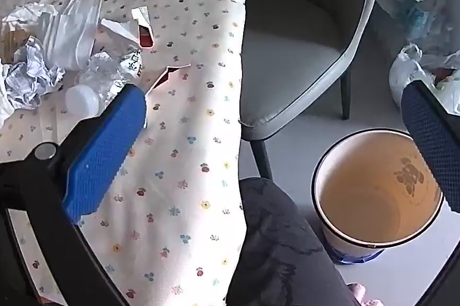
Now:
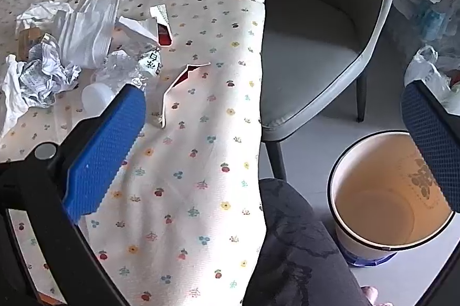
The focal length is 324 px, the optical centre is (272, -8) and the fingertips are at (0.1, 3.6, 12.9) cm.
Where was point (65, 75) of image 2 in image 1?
[50, 77]
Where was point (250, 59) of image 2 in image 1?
[229, 60]
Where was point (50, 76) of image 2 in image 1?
[35, 78]
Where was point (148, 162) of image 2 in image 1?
[131, 162]
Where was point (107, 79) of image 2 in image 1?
[90, 81]
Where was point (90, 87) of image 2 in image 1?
[74, 89]
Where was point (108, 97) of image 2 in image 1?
[91, 98]
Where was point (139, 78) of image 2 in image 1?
[121, 79]
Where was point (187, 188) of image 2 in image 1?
[168, 188]
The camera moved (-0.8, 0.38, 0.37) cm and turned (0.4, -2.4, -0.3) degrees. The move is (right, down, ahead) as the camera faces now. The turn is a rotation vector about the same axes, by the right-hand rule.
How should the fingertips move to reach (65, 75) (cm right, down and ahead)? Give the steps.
Same point in image 1: (50, 77)
Lens distortion: too large to triangulate
Depth by eye ≈ 27.9 cm
Right of the camera ≈ -21.5 cm
Down from the camera ≈ 8.7 cm
Offset = (right, down, depth) - fingertips = (-21.5, 8.7, 27.9) - (0.1, 3.6, 12.9) = (-21.6, 5.1, 15.0) cm
Between the fingers? no
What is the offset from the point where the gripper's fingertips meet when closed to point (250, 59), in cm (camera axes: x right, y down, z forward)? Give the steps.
Same point in image 1: (229, 60)
Lens distortion: small
Without the rotation = (229, 60) rotated by (-0.4, 2.4, 0.3) degrees = (242, 62)
Parallax in x = 242 - 250 = -8 px, too small to triangulate
Depth by eye ≈ 33.2 cm
Right of the camera = (x - centre x) × depth / focal length = (250 - 272) × 33.2 / 324 = -2.3 cm
Down from the camera = (y - centre y) × depth / focal length = (59 - (-8)) × 33.2 / 324 = 6.9 cm
Offset = (right, down, depth) - fingertips = (-2.3, 6.9, 33.2) - (0.1, 3.6, 12.9) = (-2.4, 3.3, 20.3) cm
Between the fingers? no
